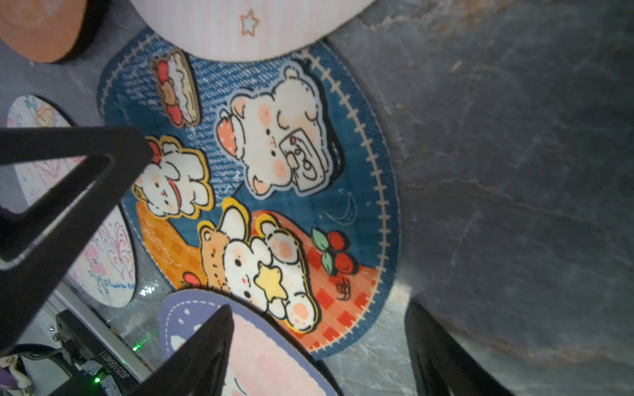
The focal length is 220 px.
(1) I want to know how far point (342, 319) is from point (178, 23). [cm] Round it. Number only.
Solution: 14
(2) does point (354, 123) exceed 10 cm in distance from the camera
Yes or no?
Solution: no
(3) Is point (398, 313) set back farther from the camera than point (562, 163)? Yes or no?
Solution: yes
(4) Give me the depth of point (342, 319). [cm] Round it. Number only.
Solution: 11
(5) At what distance from the camera does point (256, 106) appear in cm? Round it. Number only.
Solution: 9
(6) Camera-to-point (178, 23) range in cm? Round it. Number only.
Solution: 9
(7) How much is the distance from point (354, 123) to point (562, 163) in cm? Round it. Number only.
Solution: 6
(8) Along the viewing direction, how far away is point (220, 150) in cm? Round it. Number only.
Solution: 11
